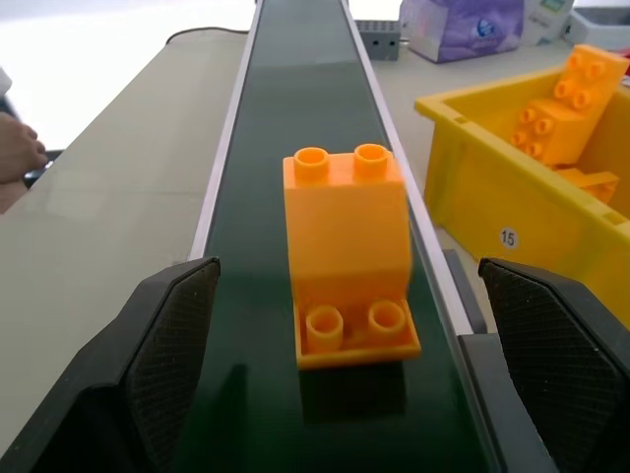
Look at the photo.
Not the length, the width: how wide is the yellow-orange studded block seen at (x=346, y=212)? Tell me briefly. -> Probably around 0.030 m.
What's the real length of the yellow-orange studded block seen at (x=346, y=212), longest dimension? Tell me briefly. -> around 0.054 m
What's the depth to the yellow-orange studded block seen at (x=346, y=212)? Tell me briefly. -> The depth is 0.095 m.
